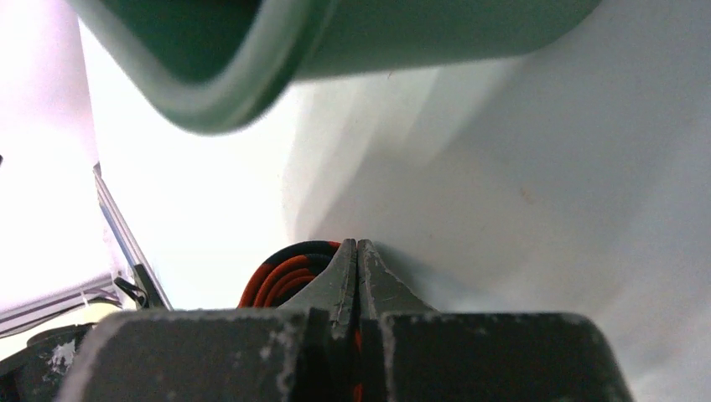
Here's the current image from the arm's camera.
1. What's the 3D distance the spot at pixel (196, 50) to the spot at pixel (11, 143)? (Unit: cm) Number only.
63.4
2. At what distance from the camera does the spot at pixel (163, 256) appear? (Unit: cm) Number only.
40.4
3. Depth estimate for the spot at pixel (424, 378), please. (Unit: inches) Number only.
1.2
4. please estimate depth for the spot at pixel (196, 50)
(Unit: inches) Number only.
1.8
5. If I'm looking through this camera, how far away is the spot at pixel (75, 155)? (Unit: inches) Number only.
21.7
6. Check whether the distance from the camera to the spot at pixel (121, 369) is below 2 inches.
Yes
